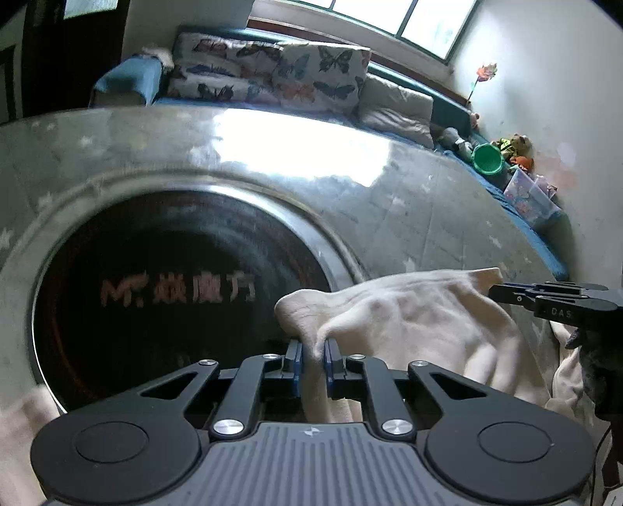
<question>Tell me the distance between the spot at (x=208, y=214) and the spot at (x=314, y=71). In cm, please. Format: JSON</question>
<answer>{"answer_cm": 160.0}</answer>
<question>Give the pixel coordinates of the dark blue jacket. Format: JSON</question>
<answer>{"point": null}</answer>
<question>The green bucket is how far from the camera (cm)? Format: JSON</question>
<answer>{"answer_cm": 173.1}</answer>
